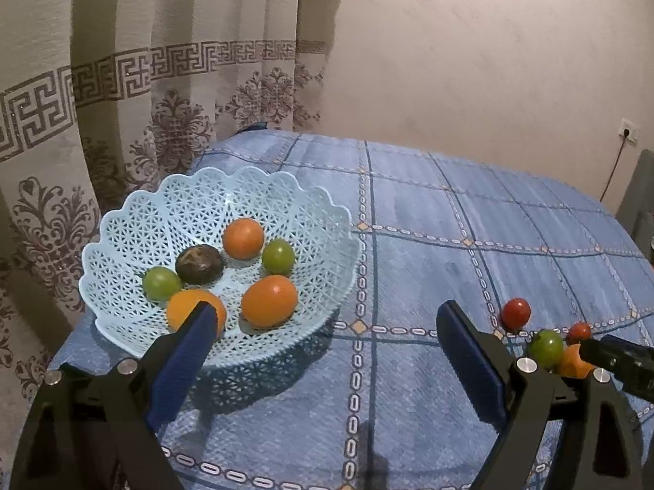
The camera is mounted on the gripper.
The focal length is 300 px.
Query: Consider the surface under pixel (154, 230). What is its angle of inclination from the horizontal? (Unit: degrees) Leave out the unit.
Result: 47
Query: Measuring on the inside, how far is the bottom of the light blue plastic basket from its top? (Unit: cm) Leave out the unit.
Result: 5.2
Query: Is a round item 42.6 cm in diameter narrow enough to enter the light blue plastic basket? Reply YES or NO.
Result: NO.
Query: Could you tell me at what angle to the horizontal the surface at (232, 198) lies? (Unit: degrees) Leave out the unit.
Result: 49
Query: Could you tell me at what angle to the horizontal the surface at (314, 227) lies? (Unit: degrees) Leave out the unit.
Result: 54
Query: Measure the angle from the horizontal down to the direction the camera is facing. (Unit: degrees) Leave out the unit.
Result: 41
